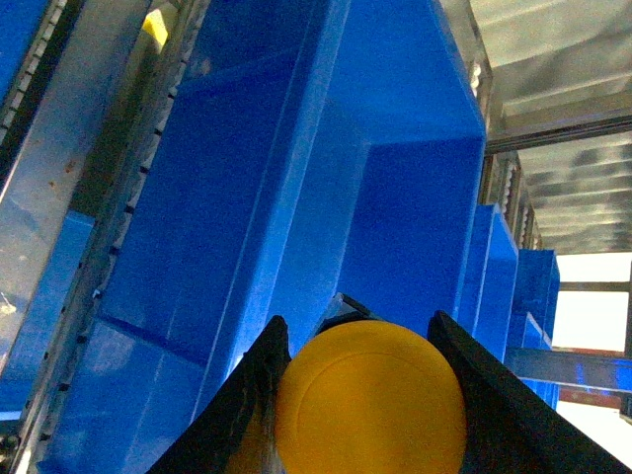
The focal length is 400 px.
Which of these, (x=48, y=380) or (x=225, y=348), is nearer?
(x=225, y=348)

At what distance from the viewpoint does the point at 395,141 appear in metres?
0.60

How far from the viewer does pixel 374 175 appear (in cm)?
60.5

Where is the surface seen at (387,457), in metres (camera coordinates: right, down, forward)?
(0.013, 0.039, 0.071)

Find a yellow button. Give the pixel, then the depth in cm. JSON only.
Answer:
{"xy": [370, 405], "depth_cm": 7.3}

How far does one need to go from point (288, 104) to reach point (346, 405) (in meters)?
0.19

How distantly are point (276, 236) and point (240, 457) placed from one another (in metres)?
0.14

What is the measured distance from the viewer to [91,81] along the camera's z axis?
27.7cm

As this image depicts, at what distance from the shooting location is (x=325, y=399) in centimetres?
7.3

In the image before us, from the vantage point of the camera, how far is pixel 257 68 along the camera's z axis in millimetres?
272

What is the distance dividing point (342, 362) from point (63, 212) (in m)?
0.26

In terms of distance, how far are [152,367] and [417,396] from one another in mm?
220

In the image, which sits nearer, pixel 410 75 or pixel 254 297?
pixel 254 297

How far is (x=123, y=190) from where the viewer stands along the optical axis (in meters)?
0.36

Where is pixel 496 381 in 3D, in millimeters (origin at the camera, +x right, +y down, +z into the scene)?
(34, 26, 73)

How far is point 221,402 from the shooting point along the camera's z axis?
0.225ft

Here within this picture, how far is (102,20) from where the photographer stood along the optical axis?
0.28 meters
